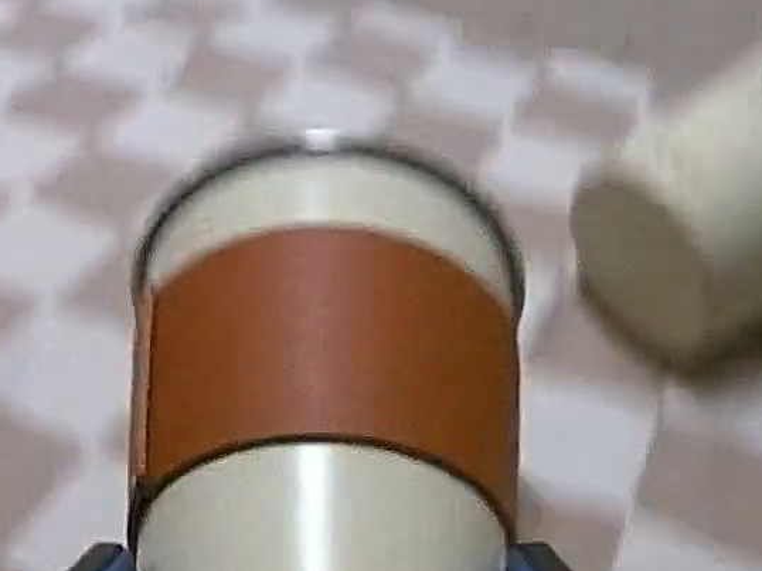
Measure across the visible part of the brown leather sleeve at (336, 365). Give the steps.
Real span ≈ 5.4 cm
Opposite edges: (147, 345), (517, 385)
Span in pixels = √((517 − 147)² + (385 − 345)²) = 372 px
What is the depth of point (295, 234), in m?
0.151
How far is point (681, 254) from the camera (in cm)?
25.4
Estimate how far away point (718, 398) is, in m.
0.271
